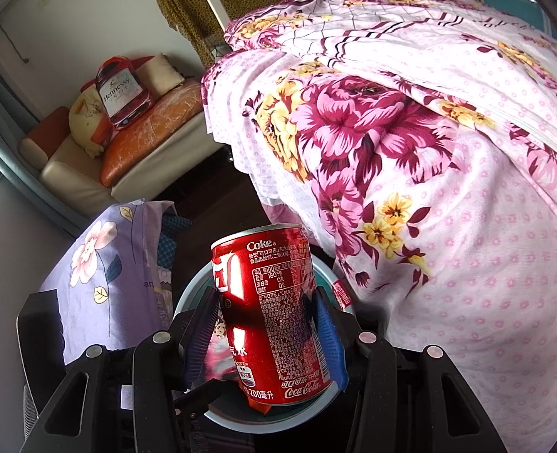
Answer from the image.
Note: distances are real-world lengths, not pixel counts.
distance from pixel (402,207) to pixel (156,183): 1.089 m
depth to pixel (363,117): 0.184 m
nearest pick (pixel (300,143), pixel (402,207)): pixel (402,207)
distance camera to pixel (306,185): 0.282 m
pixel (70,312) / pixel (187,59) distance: 1.569 m
